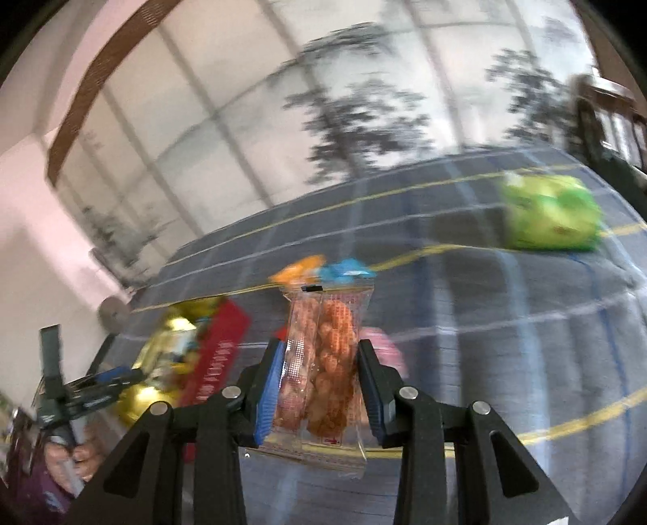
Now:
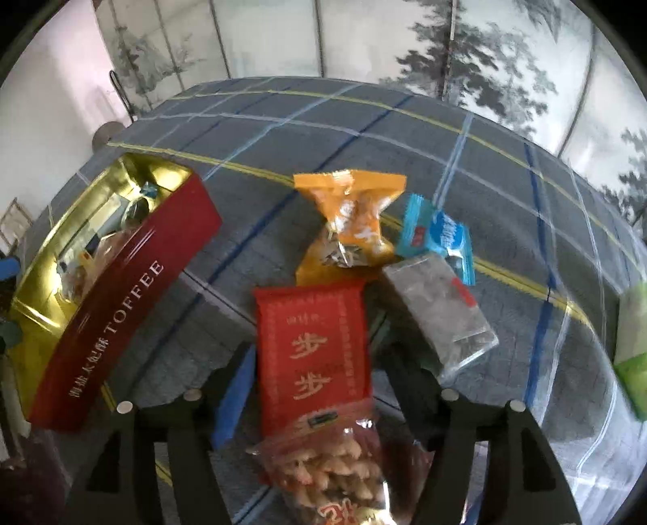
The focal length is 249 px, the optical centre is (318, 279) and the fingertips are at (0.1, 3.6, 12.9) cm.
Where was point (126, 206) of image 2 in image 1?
[191, 333]
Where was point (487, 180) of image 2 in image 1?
[374, 222]
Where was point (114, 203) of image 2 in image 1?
[181, 334]
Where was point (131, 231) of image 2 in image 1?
[202, 342]
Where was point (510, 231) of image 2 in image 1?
[390, 241]
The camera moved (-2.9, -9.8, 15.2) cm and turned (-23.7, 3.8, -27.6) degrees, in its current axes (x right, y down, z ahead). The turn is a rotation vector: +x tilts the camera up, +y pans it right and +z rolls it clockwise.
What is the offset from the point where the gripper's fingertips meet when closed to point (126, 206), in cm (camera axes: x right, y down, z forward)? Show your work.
Match in image 1: (191, 333)
Lens distortion: too large to triangulate
Depth by eye ≈ 18.8 cm
Right of the camera ≈ -19.4 cm
Down from the camera ≈ -7.3 cm
From the fingertips = (right, down, depth) − fingertips = (-19.4, -7.3, 18.8) − (0.1, 3.6, 12.9) = (-19.5, -10.9, 5.9) cm
Would closing now pinch that exact spot? no
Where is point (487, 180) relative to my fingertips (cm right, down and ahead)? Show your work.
Match in image 1: (374, 222)
Lens distortion: too large to triangulate
Depth by eye ≈ 19.3 cm
Right of the camera ≈ 16.9 cm
Down from the camera ≈ -9.9 cm
From the fingertips = (right, down, depth) − fingertips = (16.9, -9.9, 19.3) − (0.1, 3.6, 12.9) = (16.8, -13.5, 6.4) cm
Would closing now pinch that exact spot? no
